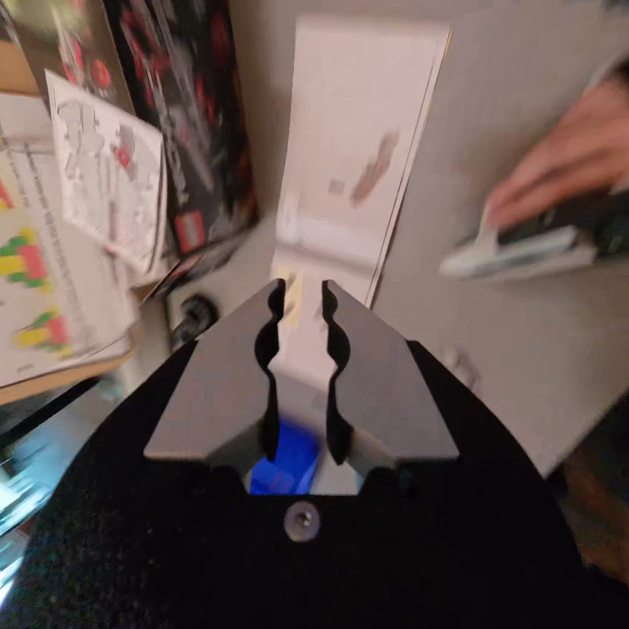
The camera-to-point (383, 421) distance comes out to 7.2 centimetres.
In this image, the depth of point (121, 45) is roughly 18.6 centimetres.
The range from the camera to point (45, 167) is 26.2 centimetres.
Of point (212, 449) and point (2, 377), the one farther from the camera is point (2, 377).
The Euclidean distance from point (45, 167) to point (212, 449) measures 33.7 centimetres.
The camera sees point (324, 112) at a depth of 28.6 centimetres.
